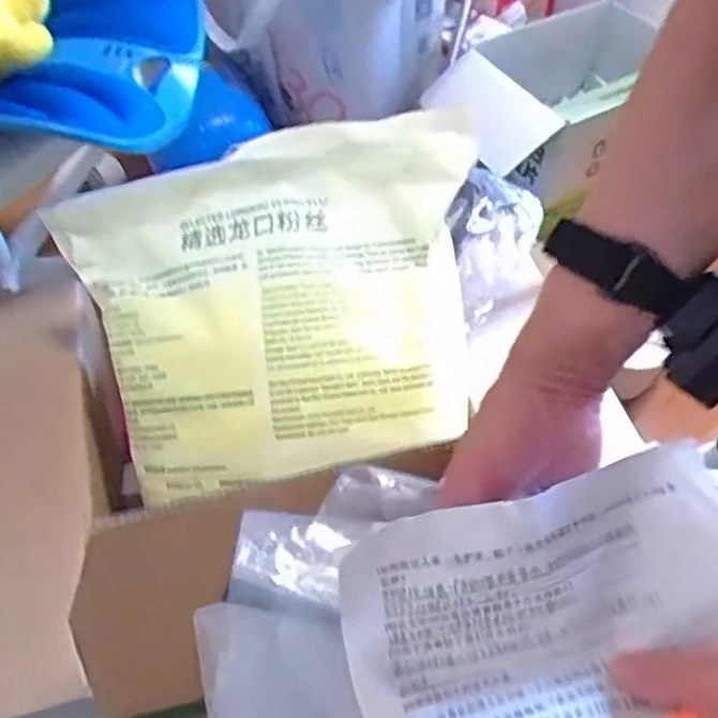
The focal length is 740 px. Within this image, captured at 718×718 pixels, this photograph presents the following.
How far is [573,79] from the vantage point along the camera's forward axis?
1.197 m

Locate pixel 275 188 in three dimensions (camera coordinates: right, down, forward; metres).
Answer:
(-0.059, -0.121, 0.527)

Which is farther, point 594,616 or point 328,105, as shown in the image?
point 328,105

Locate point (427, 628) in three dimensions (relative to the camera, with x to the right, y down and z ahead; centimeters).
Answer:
(3.0, 12.0, 33.0)

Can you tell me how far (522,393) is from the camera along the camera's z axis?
14.61 inches

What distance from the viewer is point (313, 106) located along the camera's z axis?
3.760 ft

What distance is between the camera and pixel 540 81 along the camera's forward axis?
3.833 feet

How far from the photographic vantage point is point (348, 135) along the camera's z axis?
51.3 centimetres

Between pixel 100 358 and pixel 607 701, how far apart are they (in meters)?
0.449

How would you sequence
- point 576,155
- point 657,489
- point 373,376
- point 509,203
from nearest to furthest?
point 657,489 → point 373,376 → point 509,203 → point 576,155

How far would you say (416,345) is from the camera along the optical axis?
0.501 metres

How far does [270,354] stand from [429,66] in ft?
2.650

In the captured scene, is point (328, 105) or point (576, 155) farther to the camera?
point (328, 105)

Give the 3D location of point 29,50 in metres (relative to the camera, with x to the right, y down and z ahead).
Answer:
(-0.262, -0.245, 0.592)

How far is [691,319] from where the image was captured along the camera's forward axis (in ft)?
1.130

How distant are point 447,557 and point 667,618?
10.5cm

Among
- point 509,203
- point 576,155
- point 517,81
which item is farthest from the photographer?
point 517,81

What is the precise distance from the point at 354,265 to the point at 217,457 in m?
0.164

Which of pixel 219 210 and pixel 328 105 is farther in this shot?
pixel 328 105

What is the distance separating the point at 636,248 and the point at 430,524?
0.162 metres

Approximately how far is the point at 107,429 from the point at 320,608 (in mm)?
353

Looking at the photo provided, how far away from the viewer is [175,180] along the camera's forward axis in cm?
52.9

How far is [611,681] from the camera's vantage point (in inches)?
13.40
